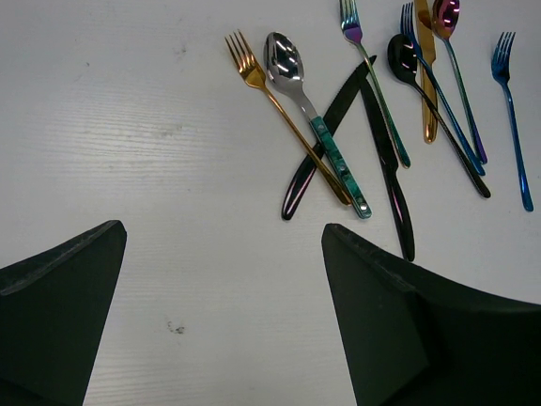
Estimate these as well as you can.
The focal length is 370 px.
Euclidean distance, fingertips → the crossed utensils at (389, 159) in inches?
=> 11.8 inches
